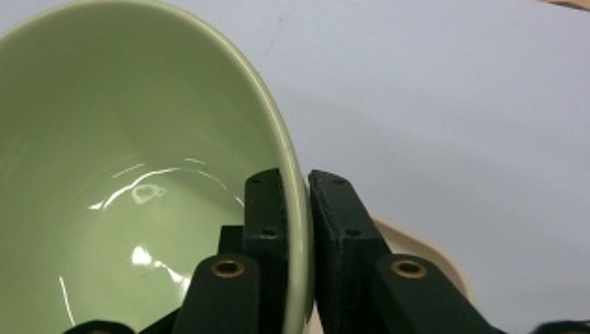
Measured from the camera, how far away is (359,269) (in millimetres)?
72

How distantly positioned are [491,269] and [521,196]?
0.049 metres

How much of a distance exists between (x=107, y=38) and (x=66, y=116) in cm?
3.3

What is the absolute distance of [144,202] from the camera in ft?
0.453

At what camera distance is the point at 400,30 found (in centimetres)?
32.1

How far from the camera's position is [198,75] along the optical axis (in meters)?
0.111

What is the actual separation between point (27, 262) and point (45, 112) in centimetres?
4.8

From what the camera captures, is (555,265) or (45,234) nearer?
(45,234)

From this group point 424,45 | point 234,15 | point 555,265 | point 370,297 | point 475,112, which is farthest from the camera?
point 234,15

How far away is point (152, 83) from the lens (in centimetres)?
12.1

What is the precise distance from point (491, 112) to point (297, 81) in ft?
0.429

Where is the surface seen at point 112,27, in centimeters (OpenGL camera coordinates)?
(-4.8, 3.7, -10.4)

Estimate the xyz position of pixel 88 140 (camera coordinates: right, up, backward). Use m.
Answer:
(-0.069, 0.009, -0.131)

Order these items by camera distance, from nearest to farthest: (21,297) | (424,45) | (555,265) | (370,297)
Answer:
(370,297) < (21,297) < (555,265) < (424,45)

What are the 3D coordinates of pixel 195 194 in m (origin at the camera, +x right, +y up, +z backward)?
(-0.034, -0.010, -0.137)

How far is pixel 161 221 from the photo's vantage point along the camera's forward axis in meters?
0.136

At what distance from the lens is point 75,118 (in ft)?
0.412

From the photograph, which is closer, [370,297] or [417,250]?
[370,297]

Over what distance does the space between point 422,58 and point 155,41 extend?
24.0 cm

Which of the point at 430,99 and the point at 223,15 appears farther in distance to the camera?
the point at 223,15

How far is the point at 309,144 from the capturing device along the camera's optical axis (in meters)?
0.270

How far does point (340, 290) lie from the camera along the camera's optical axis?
0.235 feet

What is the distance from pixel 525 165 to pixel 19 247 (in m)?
0.257
